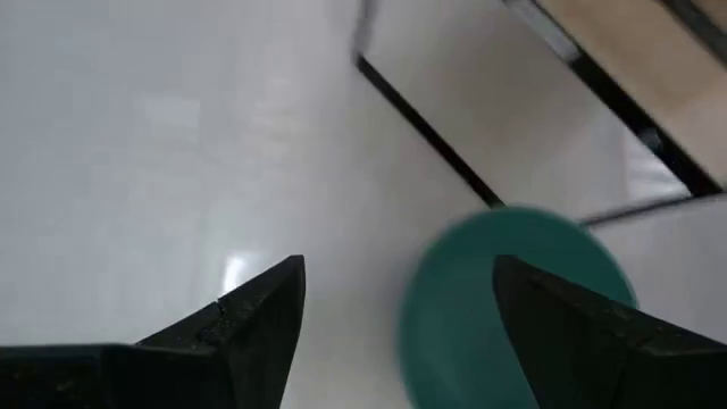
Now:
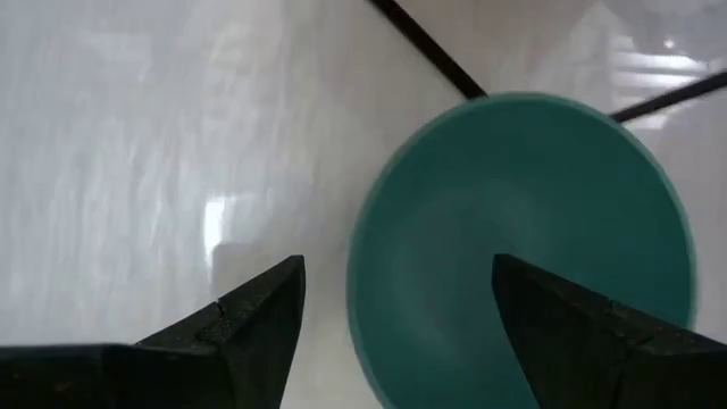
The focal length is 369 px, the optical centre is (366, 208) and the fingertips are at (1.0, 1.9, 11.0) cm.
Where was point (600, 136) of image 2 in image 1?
[578, 245]
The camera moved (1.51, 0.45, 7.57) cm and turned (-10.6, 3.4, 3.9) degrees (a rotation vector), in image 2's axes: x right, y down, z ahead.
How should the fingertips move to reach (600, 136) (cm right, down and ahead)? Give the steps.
In image 1: (578, 245)
Lens distortion: small
With the camera's turn undone = (578, 245) rotated by (10.6, -3.4, -3.9) degrees = (550, 163)
Shift in x = 550 − 600 = -50 px
Pixels from centre = 550 − 366 = 184 px
Depth = (focal length × move right − pixels from centre × move ahead) / shift = (369 × 1.51 − 184 × 7.57) / (-50) = (557.19 − 1392.88) / (-50) = -835.69 / (-50) = 16.7 cm
Right of the camera = (x − centre x) × depth / focal length = (600 − 366) × 16.7 / 369 = 10.6 cm
Down from the camera = (y − centre y) × depth / focal length = (136 − 208) × 16.7 / 369 = -3.3 cm
Offset = (right, down, depth) − fingertips = (10.6, -3.3, 16.7) − (1.0, 1.9, 11.0) = (9.6, -5.2, 5.7) cm
Would the fingertips close on that exact spot? no
